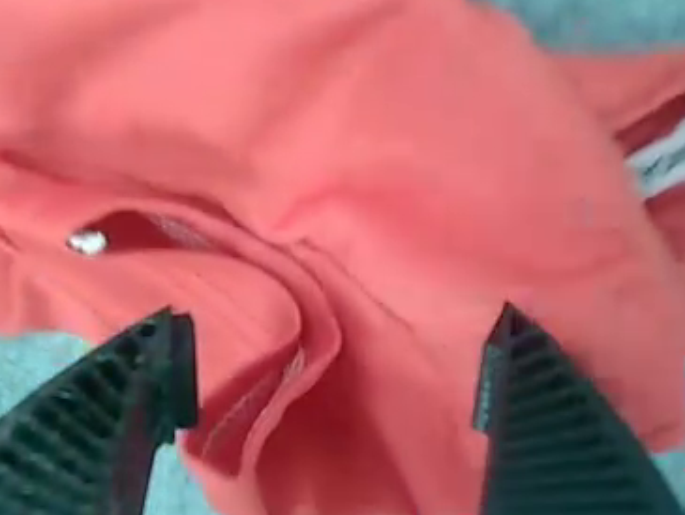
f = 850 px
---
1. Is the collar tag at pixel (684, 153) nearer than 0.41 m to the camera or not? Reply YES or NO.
YES.
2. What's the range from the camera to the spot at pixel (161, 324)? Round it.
0.13 m.
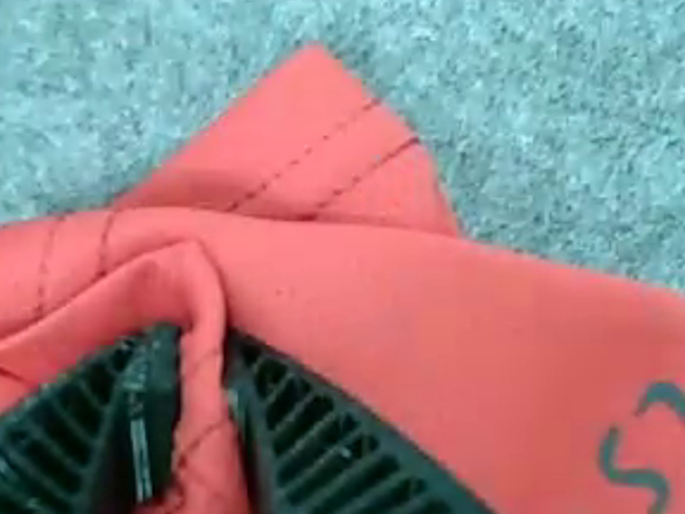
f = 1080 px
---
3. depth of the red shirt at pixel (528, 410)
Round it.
0.14 m.
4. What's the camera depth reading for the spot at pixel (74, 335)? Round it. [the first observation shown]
0.22 m.
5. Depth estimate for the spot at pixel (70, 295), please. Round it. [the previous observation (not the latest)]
0.20 m.
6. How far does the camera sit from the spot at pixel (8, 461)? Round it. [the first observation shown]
0.10 m.
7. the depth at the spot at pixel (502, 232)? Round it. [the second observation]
0.15 m.
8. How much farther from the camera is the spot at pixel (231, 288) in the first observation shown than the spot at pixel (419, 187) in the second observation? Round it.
0.05 m.
